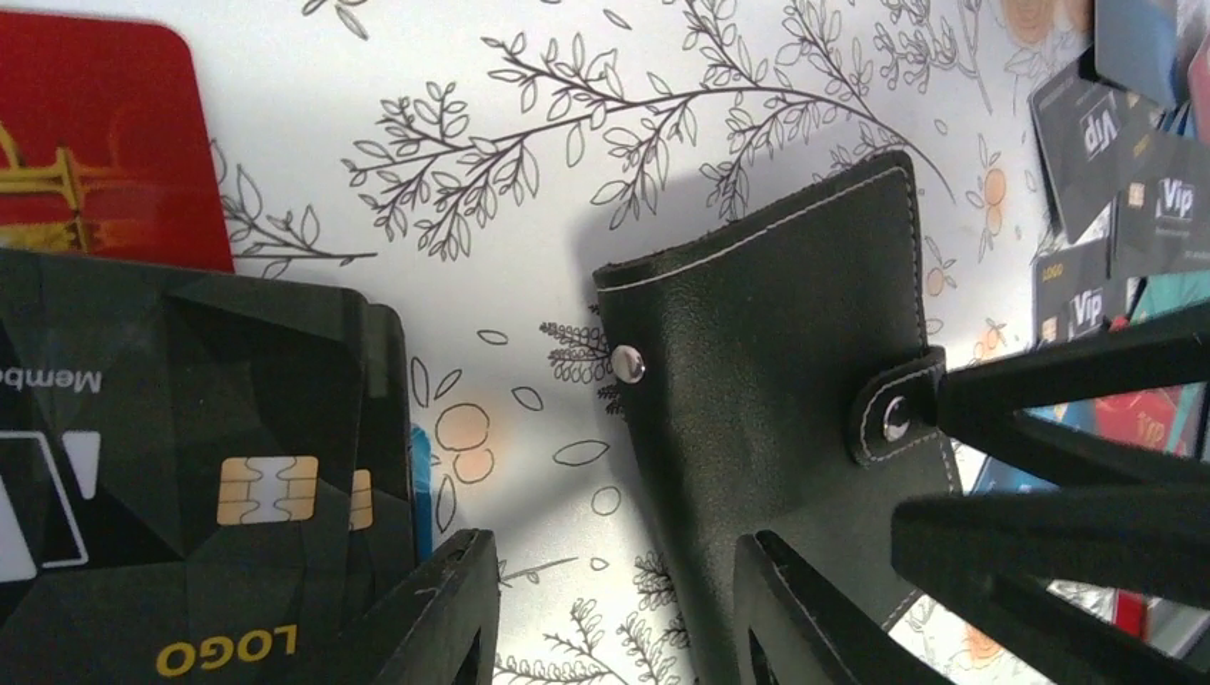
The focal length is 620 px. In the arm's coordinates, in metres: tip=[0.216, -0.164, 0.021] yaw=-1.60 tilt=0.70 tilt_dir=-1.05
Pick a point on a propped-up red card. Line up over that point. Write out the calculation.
Propped-up red card: pixel (107, 167)
Going straight down, the gripper lands at: (563, 529)
Gap right in the image ≈ -0.060 m
Gap up in the image ≈ 0.057 m
Image right, in the arm's axes = (cos(yaw), sin(yaw)) = (cos(-1.60), sin(-1.60)) = (-0.029, -1.000)
Image up, in the arm's axes = (-sin(yaw), cos(yaw)) = (1.000, -0.029)
Move = gap right × image right + gap up × image up = -0.060 × (-0.029, -1.000) + 0.057 × (1.000, -0.029) = (0.059, 0.058) m
New position = tip + move = (0.216, -0.164) + (0.059, 0.058) = (0.275, -0.106) m
Distance to move = √(0.059² + 0.058²) = 0.083 m
Lined up already (within 0.02 m)? 0.083 ≥ 0.02, so no
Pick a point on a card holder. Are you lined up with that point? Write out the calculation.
Card holder: pixel (779, 367)
Going straight down, the gripper lands at: (563, 529)
Gap right in the image ≈ 0.036 m
Gap up in the image ≈ 0.028 m
Image right, in the arm's axes = (cos(yaw), sin(yaw)) = (cos(-1.60), sin(-1.60)) = (-0.029, -1.000)
Image up, in the arm's axes = (-sin(yaw), cos(yaw)) = (1.000, -0.029)
Move = gap right × image right + gap up × image up = 0.036 × (-0.029, -1.000) + 0.028 × (1.000, -0.029) = (0.027, -0.037) m
New position = tip + move = (0.216, -0.164) + (0.027, -0.037) = (0.243, -0.201) m
Distance to move = √(0.027² + (-0.037)²) = 0.046 m
Lined up (within 0.02 m)? 0.046 ≥ 0.02, so no
